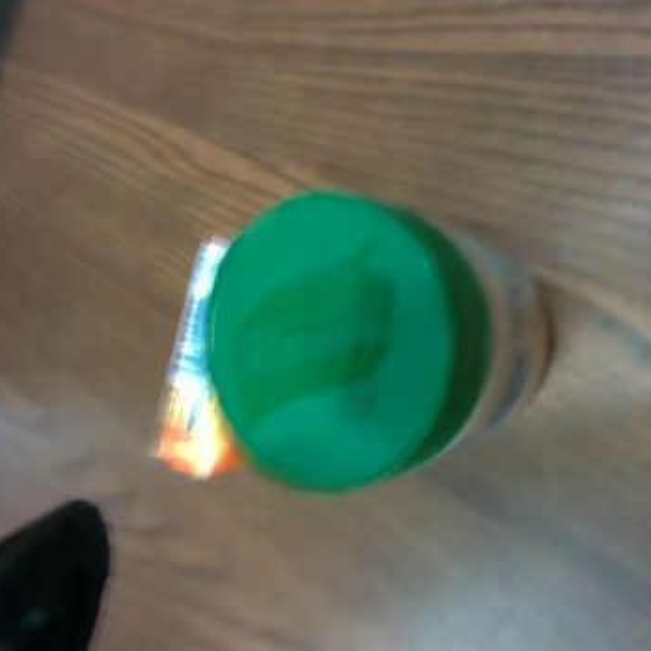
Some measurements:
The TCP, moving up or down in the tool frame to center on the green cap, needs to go 2.0 cm up.
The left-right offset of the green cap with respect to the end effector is 0.8 cm to the left.
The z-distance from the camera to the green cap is 12.5 cm.
